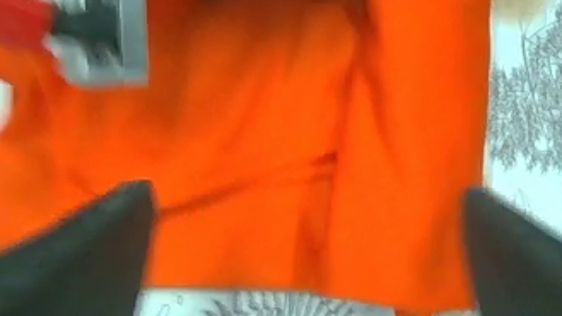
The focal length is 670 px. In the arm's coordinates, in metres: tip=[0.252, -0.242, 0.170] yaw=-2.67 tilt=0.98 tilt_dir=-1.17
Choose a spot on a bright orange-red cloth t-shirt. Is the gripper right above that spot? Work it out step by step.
Bright orange-red cloth t-shirt: at (303, 130)
Going straight down, the gripper lands at: (278, 192)
Offset right in the image: about 0.010 m
Offset up in the image: about 0.026 m
Image right, in the arm's axes = (cos(yaw), sin(yaw)) = (cos(-2.67), sin(-2.67)) = (-0.891, -0.454)
Image up, in the arm's axes = (-sin(yaw), cos(yaw)) = (0.454, -0.891)
Move = offset right * image right + offset up * image up = 0.010 * (-0.891, -0.454) + 0.026 * (0.454, -0.891) = (0.003, -0.028) m
Target = tip + move = (0.252, -0.242) + (0.003, -0.028) = (0.255, -0.270) m
Length of the move = sqrt(0.003^2 + (-0.028)^2) = 0.028 m
Lined up (within 0.02 m)? 0.028 >= 0.02, so no
